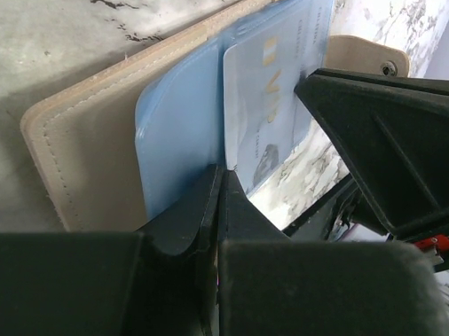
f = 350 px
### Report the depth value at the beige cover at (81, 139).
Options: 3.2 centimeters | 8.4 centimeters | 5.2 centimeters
8.4 centimeters

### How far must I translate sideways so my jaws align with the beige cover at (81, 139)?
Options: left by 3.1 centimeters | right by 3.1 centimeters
left by 3.1 centimeters

